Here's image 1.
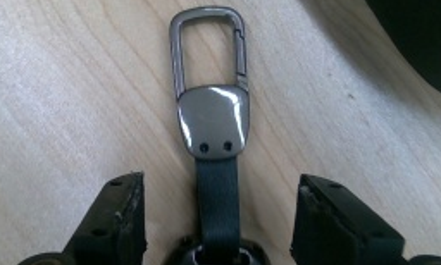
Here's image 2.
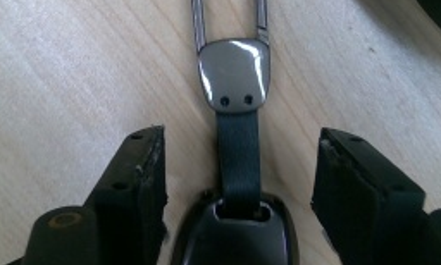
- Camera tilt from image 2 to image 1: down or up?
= up
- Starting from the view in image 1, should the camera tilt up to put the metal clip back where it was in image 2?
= no
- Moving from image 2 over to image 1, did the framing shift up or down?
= up
